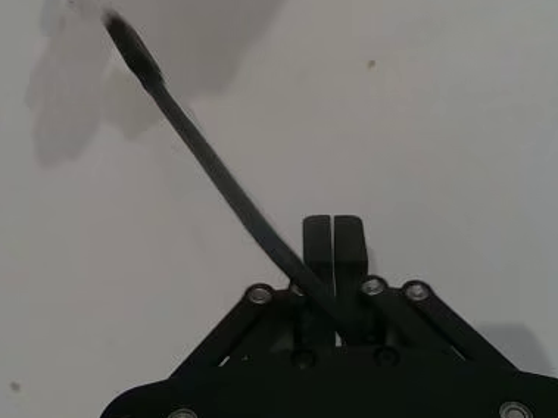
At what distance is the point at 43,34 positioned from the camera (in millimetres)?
285

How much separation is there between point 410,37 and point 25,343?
23.8 cm

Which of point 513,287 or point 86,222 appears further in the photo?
point 86,222

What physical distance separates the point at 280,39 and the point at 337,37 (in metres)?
0.024

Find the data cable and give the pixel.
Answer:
(202,147)

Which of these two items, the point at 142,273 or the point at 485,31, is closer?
the point at 485,31

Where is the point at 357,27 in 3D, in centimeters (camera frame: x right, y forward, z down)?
(3.0, 21.6, -7.0)

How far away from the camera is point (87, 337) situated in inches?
11.30

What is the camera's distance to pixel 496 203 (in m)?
0.207

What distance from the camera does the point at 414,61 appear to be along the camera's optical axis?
8.24 inches

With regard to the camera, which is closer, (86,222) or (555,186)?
(555,186)

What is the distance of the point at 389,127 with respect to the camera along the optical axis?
0.712 ft

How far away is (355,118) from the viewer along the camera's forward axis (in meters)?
0.221

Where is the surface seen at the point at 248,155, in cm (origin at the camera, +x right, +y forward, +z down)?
(-1.3, 24.4, -2.3)

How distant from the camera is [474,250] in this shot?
213 millimetres

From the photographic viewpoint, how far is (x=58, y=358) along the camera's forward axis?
29.5 centimetres

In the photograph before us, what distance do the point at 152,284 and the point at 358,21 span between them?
0.149 meters

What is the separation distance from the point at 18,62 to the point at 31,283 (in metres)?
0.111
